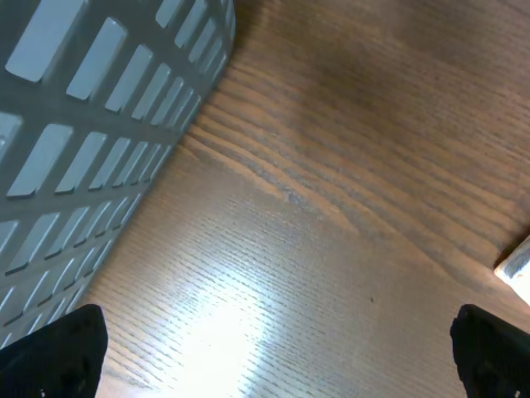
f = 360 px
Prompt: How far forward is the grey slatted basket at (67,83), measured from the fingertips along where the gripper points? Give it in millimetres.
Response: 50

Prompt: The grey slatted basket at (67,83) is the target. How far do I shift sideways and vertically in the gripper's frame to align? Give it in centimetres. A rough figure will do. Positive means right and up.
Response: (-7, 6)

